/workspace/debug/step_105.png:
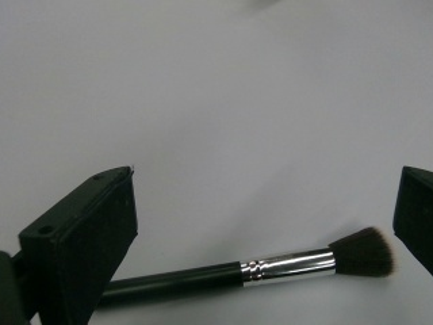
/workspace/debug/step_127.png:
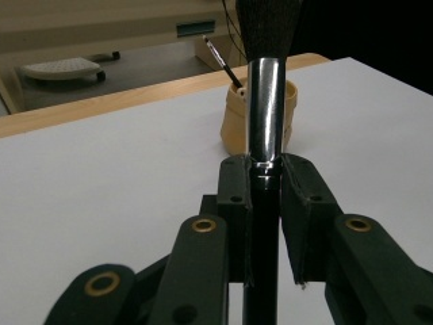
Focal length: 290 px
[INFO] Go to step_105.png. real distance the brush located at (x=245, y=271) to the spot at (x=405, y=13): 310 mm.
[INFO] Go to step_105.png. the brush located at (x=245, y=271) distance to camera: 146 mm.
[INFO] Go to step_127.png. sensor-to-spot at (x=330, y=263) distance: 74 mm.
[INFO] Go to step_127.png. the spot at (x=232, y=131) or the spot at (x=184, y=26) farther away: The spot at (x=184, y=26).
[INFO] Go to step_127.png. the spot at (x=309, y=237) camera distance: 74 mm.
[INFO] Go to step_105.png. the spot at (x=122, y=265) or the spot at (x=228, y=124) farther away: The spot at (x=228, y=124).
